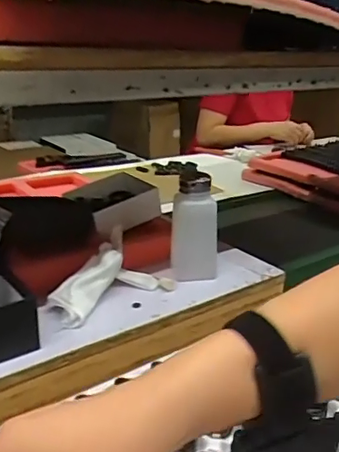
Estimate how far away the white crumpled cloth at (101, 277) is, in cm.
60.9
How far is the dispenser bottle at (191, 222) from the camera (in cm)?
66.1
